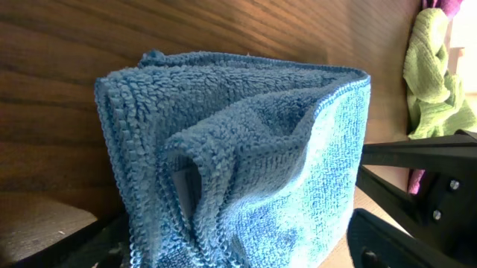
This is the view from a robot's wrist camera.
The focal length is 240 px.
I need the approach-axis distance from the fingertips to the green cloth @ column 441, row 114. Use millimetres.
Looks like 287 mm.
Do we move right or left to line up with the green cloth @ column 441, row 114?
It's right for the green cloth @ column 441, row 114.
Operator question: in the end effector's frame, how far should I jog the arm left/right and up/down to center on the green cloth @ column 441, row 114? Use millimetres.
Move 320 mm right and 67 mm down.
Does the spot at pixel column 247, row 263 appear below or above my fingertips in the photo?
The spot at pixel column 247, row 263 appears below the fingertips in the photo.
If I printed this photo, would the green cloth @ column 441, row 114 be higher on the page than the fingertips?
Yes.
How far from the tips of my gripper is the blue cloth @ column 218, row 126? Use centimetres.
Distance is 4.1 cm.
